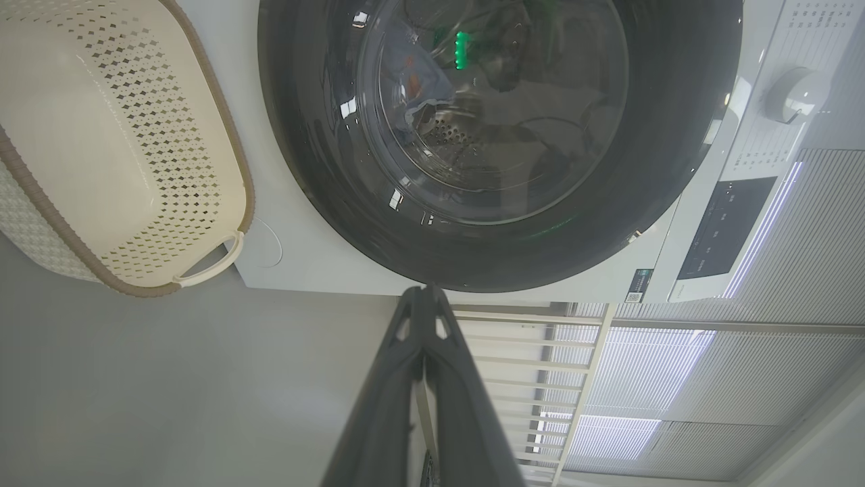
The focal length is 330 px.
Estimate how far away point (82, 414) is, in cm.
34.4
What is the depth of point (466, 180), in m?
0.430
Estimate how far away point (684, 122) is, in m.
0.309
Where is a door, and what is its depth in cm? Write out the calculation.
Location: (305, 134)
Opposite edges: (279, 146), (703, 146)
Apparent size = 703 - 279 = 424 px
Real size ≈ 44.0 cm
Depth = focal length · real size / apparent size = 330 · 44.0 / 424 = 34.2 cm
